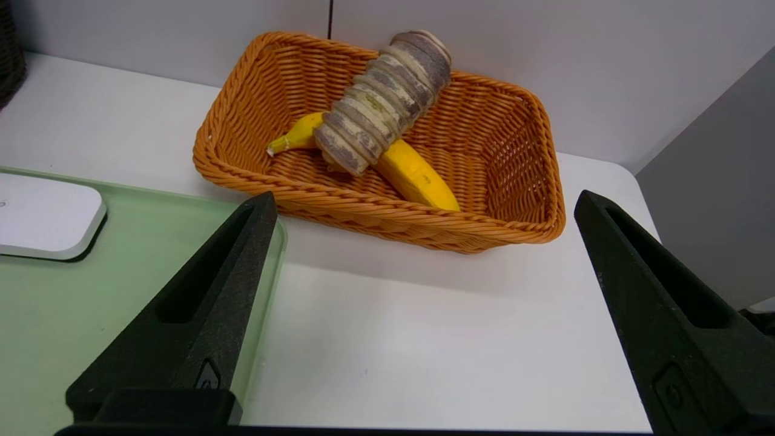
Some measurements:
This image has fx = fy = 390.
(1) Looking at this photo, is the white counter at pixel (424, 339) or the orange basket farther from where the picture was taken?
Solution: The orange basket
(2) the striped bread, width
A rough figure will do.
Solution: 64 mm
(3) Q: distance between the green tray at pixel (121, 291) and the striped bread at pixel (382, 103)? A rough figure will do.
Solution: 258 mm
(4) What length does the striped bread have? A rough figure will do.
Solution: 154 mm
